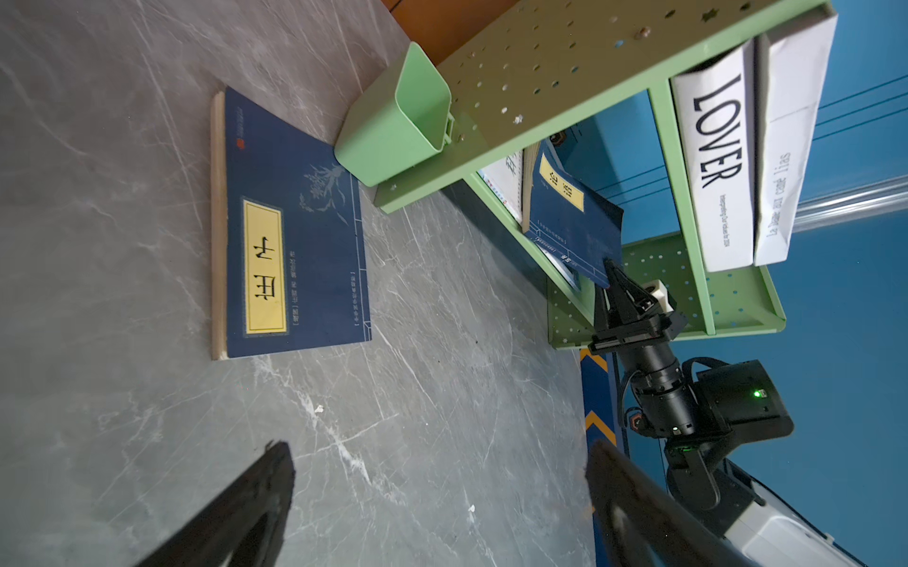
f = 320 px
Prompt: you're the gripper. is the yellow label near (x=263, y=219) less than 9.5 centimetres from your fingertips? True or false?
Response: false

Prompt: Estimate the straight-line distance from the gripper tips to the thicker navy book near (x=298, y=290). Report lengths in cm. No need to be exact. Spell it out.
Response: twenty-one centimetres

